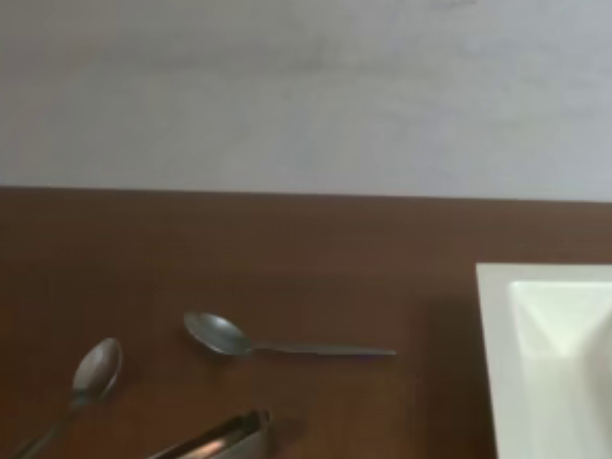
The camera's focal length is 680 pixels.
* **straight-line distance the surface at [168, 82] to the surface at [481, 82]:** 27.8 cm
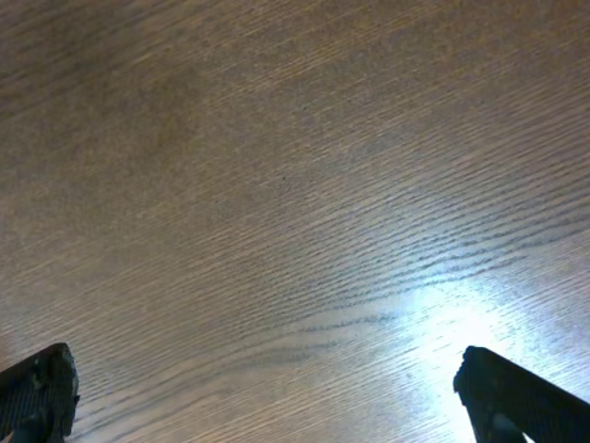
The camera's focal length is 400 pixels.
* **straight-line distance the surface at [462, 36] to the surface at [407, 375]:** 17.6 cm
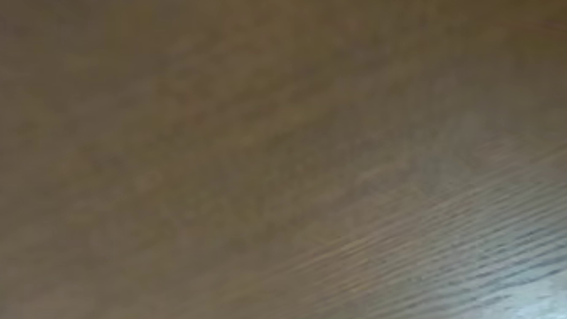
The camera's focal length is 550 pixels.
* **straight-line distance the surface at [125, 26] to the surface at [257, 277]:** 13.7 cm
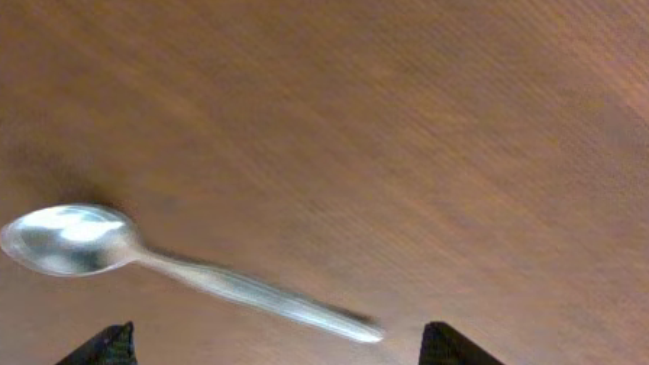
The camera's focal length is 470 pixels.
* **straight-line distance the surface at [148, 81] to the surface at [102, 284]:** 8.2 cm
